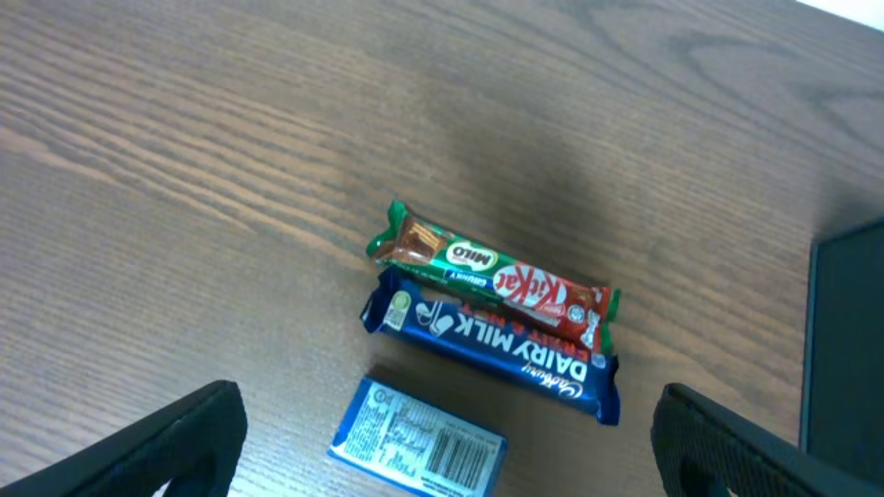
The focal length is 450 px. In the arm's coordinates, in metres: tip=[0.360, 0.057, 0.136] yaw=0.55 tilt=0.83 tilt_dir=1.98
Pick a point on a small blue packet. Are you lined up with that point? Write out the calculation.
Small blue packet: pixel (419, 438)
Where the gripper would land if lowered straight down: (404, 413)
Gap right in the picture ≈ 0.008 m
Gap up in the picture ≈ -0.011 m
Picture right, in the arm's axes = (cos(yaw), sin(yaw)) = (cos(0.55), sin(0.55)) = (0.853, 0.523)
Picture up, in the arm's axes = (-sin(yaw), cos(yaw)) = (-0.523, 0.853)
Move = gap right * picture right + gap up * picture up = 0.008 * (0.853, 0.523) + (-0.011) * (-0.523, 0.853) = (0.013, -0.005) m
Goal = tip + move = (0.360, 0.057) + (0.013, -0.005) = (0.373, 0.052) m
Length of the move = sqrt(0.013^2 + (-0.005)^2) = 0.014 m
Lined up (within 0.02 m)? 0.014 < 0.02, so yes
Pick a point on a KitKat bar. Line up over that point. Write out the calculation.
KitKat bar: pixel (499, 280)
Where the gripper would land if lowered straight down: (404, 413)
Gap right in the picture ≈ 0.048 m
Gap up in the picture ≈ 0.067 m
Picture right, in the arm's axes = (cos(yaw), sin(yaw)) = (cos(0.55), sin(0.55)) = (0.853, 0.523)
Picture up, in the arm's axes = (-sin(yaw), cos(yaw)) = (-0.523, 0.853)
Move = gap right * picture right + gap up * picture up = 0.048 * (0.853, 0.523) + 0.067 * (-0.523, 0.853) = (0.006, 0.082) m
Goal = tip + move = (0.360, 0.057) + (0.006, 0.082) = (0.366, 0.139) m
Length of the move = sqrt(0.006^2 + 0.082^2) = 0.082 m
Lined up to begin with (within 0.02 m)? 0.082 >= 0.02, so no
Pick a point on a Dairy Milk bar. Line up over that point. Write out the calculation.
Dairy Milk bar: pixel (492, 344)
Where the gripper would land if lowered straight down: (404, 413)
Gap right in the picture ≈ 0.044 m
Gap up in the picture ≈ 0.034 m
Picture right, in the arm's axes = (cos(yaw), sin(yaw)) = (cos(0.55), sin(0.55)) = (0.853, 0.523)
Picture up, in the arm's axes = (-sin(yaw), cos(yaw)) = (-0.523, 0.853)
Move = gap right * picture right + gap up * picture up = 0.044 * (0.853, 0.523) + 0.034 * (-0.523, 0.853) = (0.020, 0.052) m
Goal = tip + move = (0.360, 0.057) + (0.020, 0.052) = (0.380, 0.109) m
Length of the move = sqrt(0.020^2 + 0.052^2) = 0.056 m
Lined up to begin with (within 0.02 m)? 0.056 >= 0.02, so no
